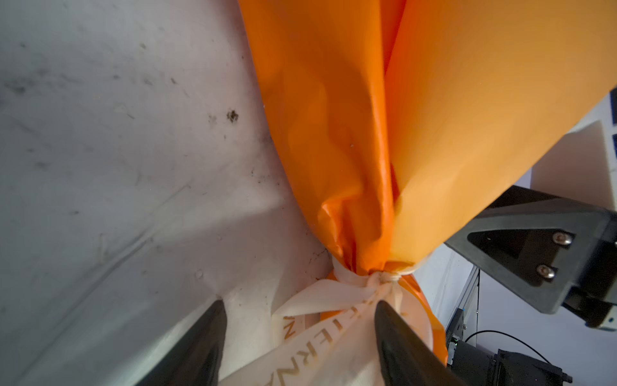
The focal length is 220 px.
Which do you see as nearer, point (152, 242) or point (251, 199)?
point (152, 242)

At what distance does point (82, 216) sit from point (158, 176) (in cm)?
2.6

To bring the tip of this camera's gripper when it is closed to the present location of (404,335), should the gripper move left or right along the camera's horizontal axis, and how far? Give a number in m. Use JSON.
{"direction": "right", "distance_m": 0.035}

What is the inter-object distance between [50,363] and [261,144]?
0.11 metres

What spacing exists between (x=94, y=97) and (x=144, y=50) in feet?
0.08

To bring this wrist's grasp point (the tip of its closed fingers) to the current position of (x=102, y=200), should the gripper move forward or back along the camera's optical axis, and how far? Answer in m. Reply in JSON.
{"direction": "back", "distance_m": 0.017}

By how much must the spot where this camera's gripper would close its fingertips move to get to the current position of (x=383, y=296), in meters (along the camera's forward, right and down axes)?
(0.010, 0.039, -0.003)

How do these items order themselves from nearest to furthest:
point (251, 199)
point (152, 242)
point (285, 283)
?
point (152, 242), point (251, 199), point (285, 283)

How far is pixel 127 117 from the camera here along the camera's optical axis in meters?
0.08

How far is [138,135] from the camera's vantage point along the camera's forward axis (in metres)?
0.08

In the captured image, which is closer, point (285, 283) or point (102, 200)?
point (102, 200)

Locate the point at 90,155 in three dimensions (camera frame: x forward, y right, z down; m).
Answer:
(0.073, -0.072, -0.011)

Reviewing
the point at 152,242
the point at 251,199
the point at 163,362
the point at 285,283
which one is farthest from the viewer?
the point at 285,283

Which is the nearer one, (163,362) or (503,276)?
(163,362)

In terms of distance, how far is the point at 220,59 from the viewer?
0.320 ft

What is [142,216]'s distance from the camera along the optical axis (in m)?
0.09

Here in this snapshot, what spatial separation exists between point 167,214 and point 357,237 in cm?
8.4

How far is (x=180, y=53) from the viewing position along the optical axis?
8.7 cm

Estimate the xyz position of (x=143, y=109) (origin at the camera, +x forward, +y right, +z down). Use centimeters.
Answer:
(8.1, -6.0, -2.8)

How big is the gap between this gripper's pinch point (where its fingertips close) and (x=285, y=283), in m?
0.04

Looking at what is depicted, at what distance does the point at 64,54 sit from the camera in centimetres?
6.7

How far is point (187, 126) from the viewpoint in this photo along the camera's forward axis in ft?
0.30

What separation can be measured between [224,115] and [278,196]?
0.05 m

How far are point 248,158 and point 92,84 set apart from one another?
61mm

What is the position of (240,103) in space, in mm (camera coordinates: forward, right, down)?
(106, -30, -39)

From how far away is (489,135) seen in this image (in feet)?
0.25

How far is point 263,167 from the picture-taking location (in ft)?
0.39
